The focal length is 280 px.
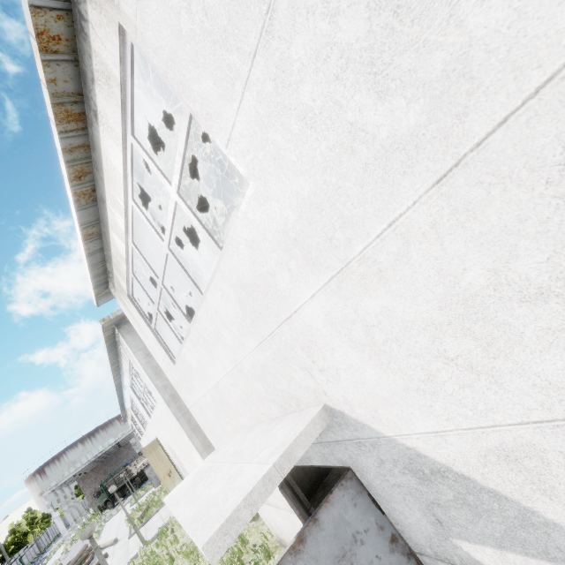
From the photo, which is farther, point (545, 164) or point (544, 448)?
point (544, 448)

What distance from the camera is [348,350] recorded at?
7.65ft

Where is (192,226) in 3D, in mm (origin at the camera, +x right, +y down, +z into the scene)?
(-2803, -1736, 8750)

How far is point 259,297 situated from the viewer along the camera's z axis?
114 inches

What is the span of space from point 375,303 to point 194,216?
2288 mm

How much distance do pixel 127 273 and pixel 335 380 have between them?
5.32 meters

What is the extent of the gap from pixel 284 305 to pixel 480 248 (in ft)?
5.41

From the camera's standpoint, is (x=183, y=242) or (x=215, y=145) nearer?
(x=215, y=145)

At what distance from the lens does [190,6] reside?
1.97 m

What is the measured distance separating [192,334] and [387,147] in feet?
13.9

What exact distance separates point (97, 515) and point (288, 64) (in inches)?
2782

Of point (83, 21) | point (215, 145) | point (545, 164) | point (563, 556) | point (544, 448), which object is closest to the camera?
point (545, 164)

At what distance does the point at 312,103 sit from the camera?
5.44 feet

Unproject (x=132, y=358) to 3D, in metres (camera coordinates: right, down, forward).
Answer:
(-5.55, 2.83, 10.48)

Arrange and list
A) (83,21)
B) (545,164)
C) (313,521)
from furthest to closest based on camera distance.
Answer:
(83,21) > (313,521) > (545,164)

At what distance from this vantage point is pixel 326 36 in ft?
4.79

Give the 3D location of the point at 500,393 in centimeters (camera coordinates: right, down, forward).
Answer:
(125, 63, 161)

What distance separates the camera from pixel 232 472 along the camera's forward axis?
120 inches

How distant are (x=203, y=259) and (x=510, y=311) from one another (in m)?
9.24

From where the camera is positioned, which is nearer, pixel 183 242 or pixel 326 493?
pixel 326 493

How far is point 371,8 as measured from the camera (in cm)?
128

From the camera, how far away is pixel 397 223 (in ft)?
5.29

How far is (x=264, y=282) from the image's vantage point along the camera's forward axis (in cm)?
275
